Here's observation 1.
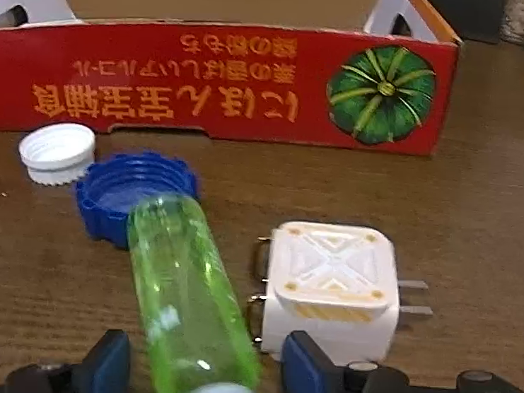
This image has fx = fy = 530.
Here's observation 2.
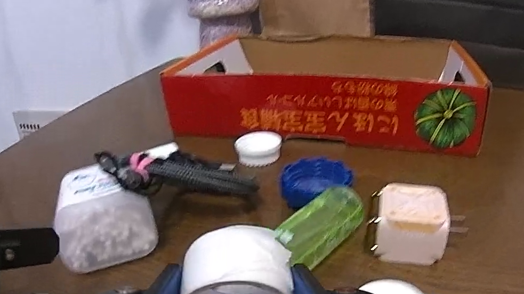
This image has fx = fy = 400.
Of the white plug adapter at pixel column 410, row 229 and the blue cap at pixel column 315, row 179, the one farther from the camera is the blue cap.
